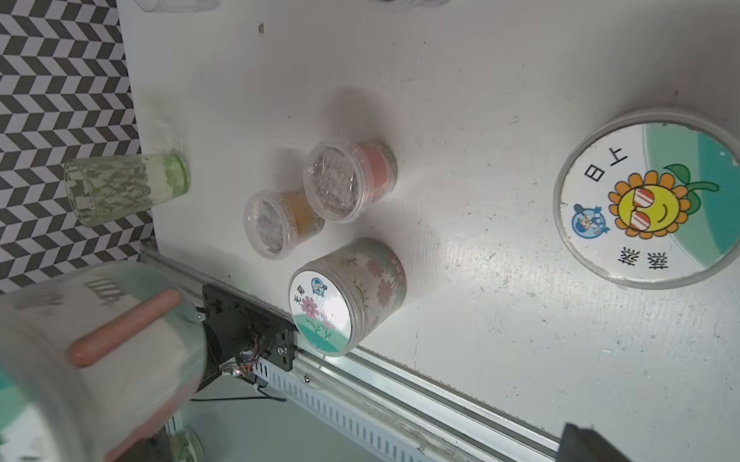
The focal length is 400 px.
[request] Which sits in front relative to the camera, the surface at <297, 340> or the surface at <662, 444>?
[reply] the surface at <662, 444>
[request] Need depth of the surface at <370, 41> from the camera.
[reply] around 352 mm
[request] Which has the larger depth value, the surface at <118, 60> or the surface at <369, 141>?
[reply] the surface at <118, 60>
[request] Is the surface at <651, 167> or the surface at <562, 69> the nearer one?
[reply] the surface at <651, 167>
